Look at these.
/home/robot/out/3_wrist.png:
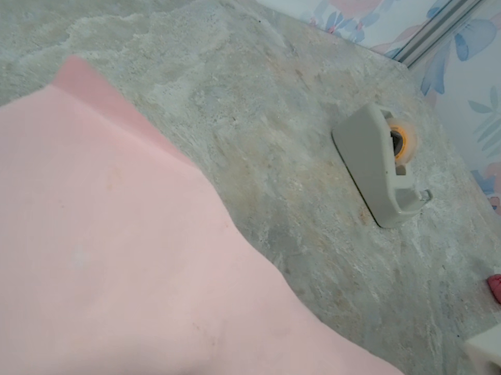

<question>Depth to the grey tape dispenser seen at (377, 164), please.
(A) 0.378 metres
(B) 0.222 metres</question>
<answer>(A) 0.378 metres</answer>
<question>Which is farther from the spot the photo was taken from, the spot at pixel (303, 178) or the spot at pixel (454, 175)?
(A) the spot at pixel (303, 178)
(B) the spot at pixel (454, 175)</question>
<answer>(B) the spot at pixel (454, 175)</answer>
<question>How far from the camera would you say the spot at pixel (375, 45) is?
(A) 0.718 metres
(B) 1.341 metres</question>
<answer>(A) 0.718 metres</answer>
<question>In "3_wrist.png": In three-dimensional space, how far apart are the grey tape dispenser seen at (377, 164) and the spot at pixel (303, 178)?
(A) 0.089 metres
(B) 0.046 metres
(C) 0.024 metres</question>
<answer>(A) 0.089 metres</answer>
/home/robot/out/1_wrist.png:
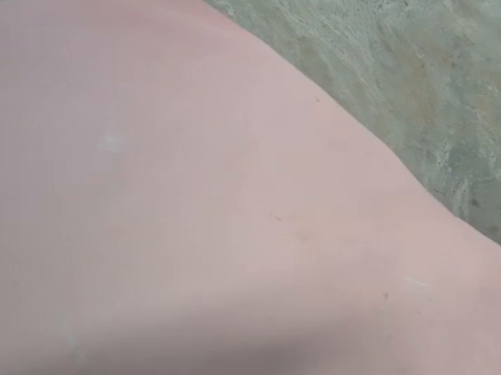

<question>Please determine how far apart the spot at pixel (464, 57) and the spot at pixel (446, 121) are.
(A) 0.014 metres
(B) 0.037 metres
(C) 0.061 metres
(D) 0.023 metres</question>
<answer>(C) 0.061 metres</answer>
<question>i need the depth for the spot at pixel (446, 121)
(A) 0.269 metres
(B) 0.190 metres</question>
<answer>(A) 0.269 metres</answer>
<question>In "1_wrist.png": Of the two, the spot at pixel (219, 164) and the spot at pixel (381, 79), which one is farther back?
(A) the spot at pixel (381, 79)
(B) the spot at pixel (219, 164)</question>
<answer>(A) the spot at pixel (381, 79)</answer>
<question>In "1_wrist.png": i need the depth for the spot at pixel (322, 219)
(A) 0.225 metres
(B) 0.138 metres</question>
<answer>(B) 0.138 metres</answer>
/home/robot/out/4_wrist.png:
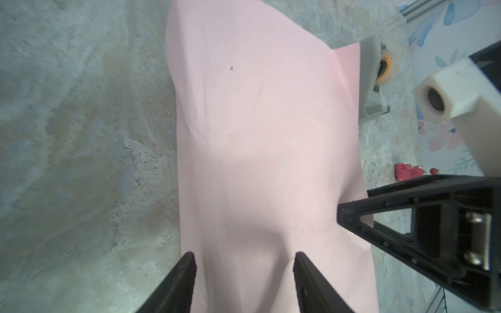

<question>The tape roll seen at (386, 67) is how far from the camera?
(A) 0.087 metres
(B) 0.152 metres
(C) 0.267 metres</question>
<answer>(C) 0.267 metres</answer>
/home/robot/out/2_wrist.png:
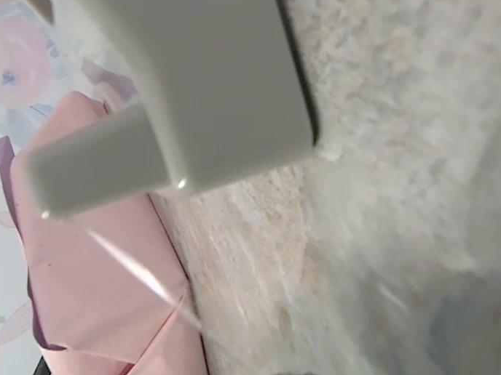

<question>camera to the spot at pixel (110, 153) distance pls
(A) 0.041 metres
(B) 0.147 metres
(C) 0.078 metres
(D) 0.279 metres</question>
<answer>(C) 0.078 metres</answer>
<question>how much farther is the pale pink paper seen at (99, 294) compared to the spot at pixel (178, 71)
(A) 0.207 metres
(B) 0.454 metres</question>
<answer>(A) 0.207 metres</answer>
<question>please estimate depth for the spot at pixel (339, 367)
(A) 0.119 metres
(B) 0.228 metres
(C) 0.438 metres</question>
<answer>(A) 0.119 metres</answer>
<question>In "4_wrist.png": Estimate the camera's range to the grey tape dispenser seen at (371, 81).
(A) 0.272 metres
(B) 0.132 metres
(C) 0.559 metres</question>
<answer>(A) 0.272 metres</answer>
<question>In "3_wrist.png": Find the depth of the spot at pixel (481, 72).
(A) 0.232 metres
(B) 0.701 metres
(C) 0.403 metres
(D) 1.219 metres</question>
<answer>(B) 0.701 metres</answer>
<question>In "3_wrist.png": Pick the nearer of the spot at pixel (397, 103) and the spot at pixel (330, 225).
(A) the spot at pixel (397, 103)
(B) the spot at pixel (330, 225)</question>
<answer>(B) the spot at pixel (330, 225)</answer>
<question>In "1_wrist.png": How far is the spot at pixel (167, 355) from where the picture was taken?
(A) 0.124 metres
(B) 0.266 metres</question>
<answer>(A) 0.124 metres</answer>
